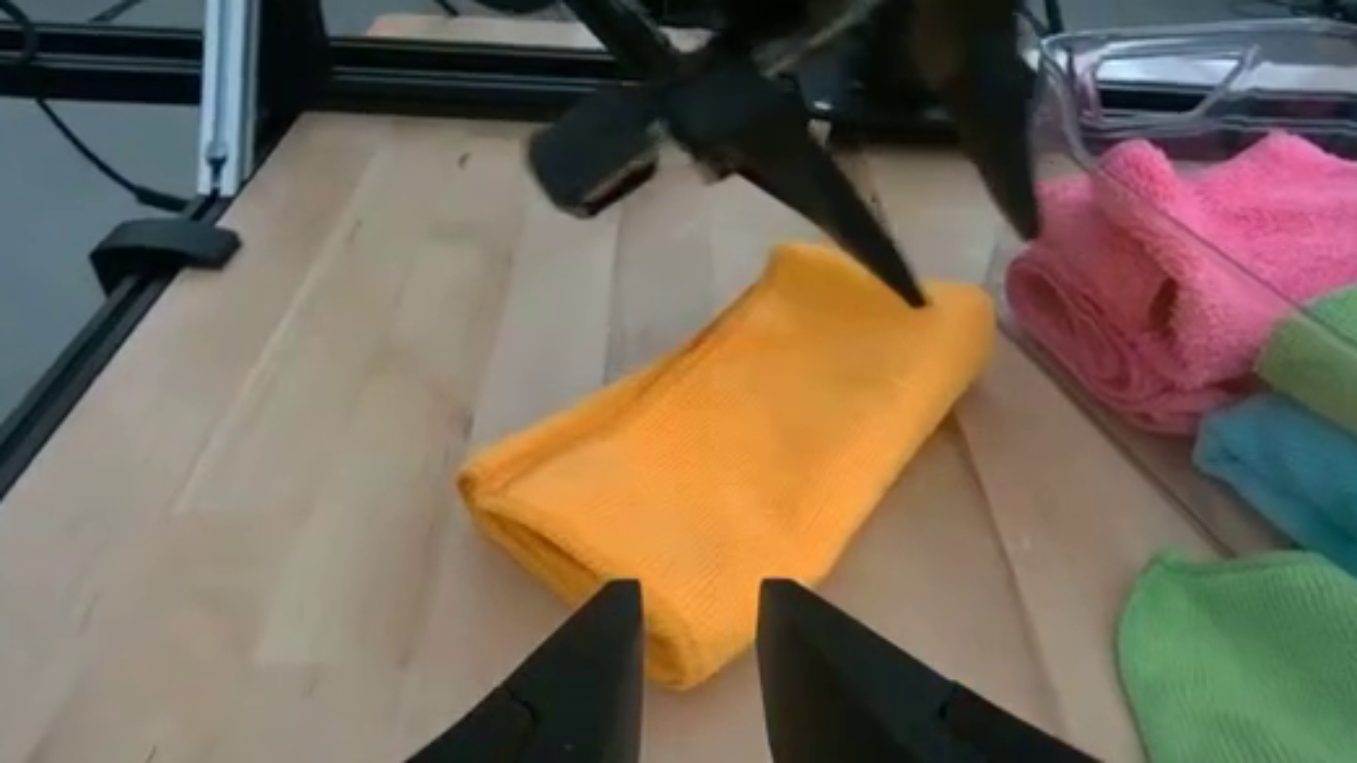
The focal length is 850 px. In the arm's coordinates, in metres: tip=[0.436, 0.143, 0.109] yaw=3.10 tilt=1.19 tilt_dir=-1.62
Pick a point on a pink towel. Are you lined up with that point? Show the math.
Pink towel: at (1132, 294)
Spot straight below the gripper: below the picture
Gap right in the picture ≈ 0.166 m
Gap up in the picture ≈ 0.189 m
Picture right, in the arm's axes = (cos(yaw), sin(yaw)) = (cos(3.10), sin(3.10)) = (-0.999, 0.042)
Picture up, in the arm's axes = (-sin(yaw), cos(yaw)) = (-0.042, -0.999)
Move = gap right × picture right + gap up × picture up = 0.166 × (-0.999, 0.042) + 0.189 × (-0.042, -0.999) = (-0.174, -0.182) m
New position = tip + move = (0.436, 0.143) + (-0.174, -0.182) = (0.262, -0.039) m
Distance to move = √((-0.174)² + (-0.182)²) = 0.252 m
Lined up (within 0.02 m)? 0.252 ≥ 0.02, so no
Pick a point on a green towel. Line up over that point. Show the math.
Green towel: at (1293, 683)
Spot straight below the gripper: below the picture
Gap right in the picture ≈ 0.178 m
Gap up in the picture ≈ 0.063 m
Picture right, in the arm's axes = (cos(yaw), sin(yaw)) = (cos(3.10), sin(3.10)) = (-0.999, 0.042)
Picture up, in the arm's axes = (-sin(yaw), cos(yaw)) = (-0.042, -0.999)
Move = gap right × picture right + gap up × picture up = 0.178 × (-0.999, 0.042) + 0.063 × (-0.042, -0.999) = (-0.180, -0.055) m
New position = tip + move = (0.436, 0.143) + (-0.180, -0.055) = (0.256, 0.088) m
Distance to move = √((-0.180)² + (-0.055)²) = 0.188 m
Lined up before the move (within 0.02 m)? 0.188 ≥ 0.02, so no
